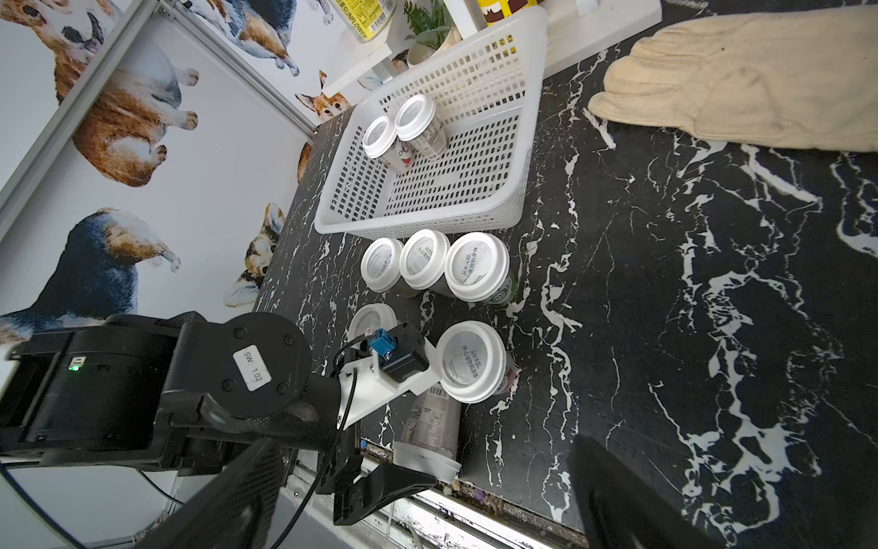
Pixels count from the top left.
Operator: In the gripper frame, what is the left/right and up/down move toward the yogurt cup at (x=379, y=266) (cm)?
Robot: left by 6.6 centimetres and down by 8.7 centimetres
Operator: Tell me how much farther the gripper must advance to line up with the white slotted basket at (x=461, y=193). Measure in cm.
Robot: 41.0 centimetres
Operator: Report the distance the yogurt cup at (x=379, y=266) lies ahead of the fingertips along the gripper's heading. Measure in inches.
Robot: 12.6 inches
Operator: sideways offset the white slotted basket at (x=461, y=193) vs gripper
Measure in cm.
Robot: right by 5.1 centimetres
